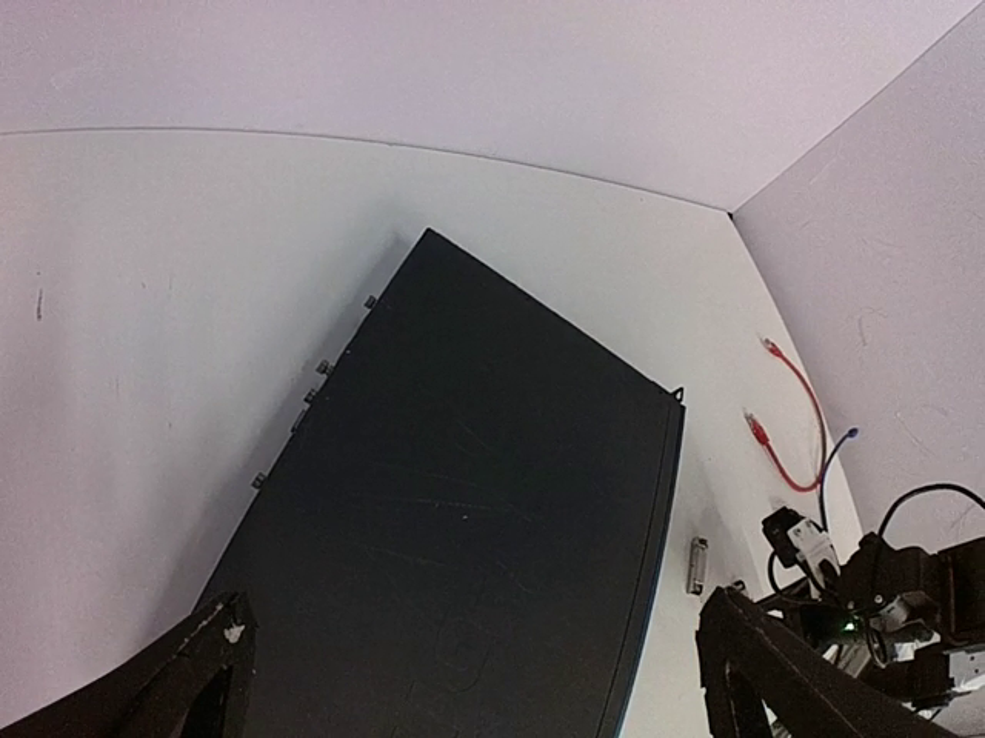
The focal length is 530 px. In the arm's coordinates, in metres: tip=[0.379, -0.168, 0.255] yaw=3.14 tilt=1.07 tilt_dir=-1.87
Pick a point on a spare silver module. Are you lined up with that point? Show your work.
Spare silver module: pixel (697, 565)
Where the gripper would land, going straight down: (298, 632)
Offset right in the image ≈ 0.362 m
Offset up in the image ≈ 0.065 m
Image right, in the arm's axes = (cos(yaw), sin(yaw)) = (cos(3.14), sin(3.14)) = (-1.000, 0.002)
Image up, in the arm's axes = (-sin(yaw), cos(yaw)) = (-0.002, -1.000)
Move = offset right × image right + offset up × image up = 0.362 × (-1.000, 0.002) + 0.065 × (-0.002, -1.000) = (-0.362, -0.064) m
Target = tip + move = (0.379, -0.168) + (-0.362, -0.064) = (0.017, -0.232) m
Length of the move = √((-0.362)² + (-0.064)²) = 0.368 m
Lined up (within 0.02 m)? 0.368 ≥ 0.02, so no
